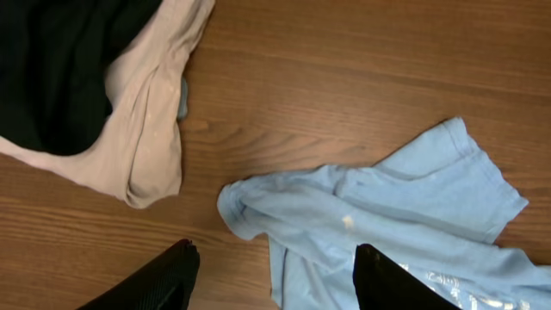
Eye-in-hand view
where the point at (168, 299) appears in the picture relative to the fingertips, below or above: Below.
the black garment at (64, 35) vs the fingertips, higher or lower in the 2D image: Higher.
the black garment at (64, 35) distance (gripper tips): 236 millimetres.
